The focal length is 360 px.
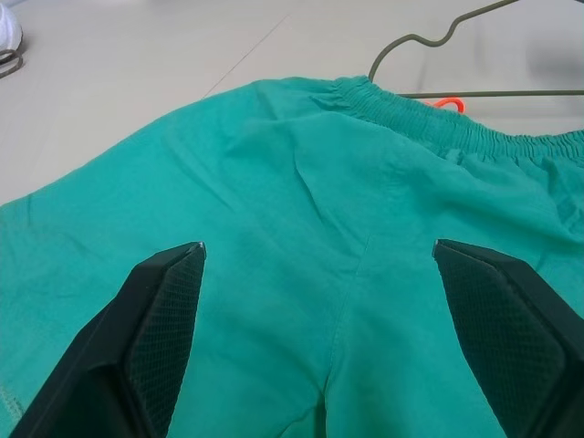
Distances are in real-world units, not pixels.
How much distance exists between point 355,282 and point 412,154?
89 millimetres

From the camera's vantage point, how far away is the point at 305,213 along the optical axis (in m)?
0.22

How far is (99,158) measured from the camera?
25.4cm

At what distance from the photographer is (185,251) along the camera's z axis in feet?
0.29

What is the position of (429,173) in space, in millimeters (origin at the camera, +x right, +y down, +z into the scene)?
(81, -28, 213)

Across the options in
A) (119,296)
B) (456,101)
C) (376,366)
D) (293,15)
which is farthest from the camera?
(293,15)

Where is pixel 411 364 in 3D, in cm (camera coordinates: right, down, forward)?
(5.2, 6.3, 15.6)

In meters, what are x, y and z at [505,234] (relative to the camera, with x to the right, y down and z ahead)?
(0.118, 0.007, 0.197)

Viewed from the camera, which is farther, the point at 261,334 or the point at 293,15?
the point at 293,15

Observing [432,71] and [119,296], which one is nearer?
[119,296]

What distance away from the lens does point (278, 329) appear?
0.17 meters

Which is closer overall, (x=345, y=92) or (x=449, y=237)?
(x=449, y=237)

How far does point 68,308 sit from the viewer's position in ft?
0.61

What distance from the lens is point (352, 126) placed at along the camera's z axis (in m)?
0.23

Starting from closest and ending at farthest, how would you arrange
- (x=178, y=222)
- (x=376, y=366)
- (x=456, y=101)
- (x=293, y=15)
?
(x=376, y=366) < (x=178, y=222) < (x=456, y=101) < (x=293, y=15)

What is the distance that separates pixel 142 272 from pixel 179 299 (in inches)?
0.42

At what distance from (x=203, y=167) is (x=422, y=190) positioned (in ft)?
0.46

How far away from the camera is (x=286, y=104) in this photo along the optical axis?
0.912ft

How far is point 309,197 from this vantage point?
220 mm

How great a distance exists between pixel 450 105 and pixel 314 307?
222 mm

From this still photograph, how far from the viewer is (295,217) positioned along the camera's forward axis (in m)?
0.21

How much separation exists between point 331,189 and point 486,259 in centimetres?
14.7

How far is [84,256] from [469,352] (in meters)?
0.20
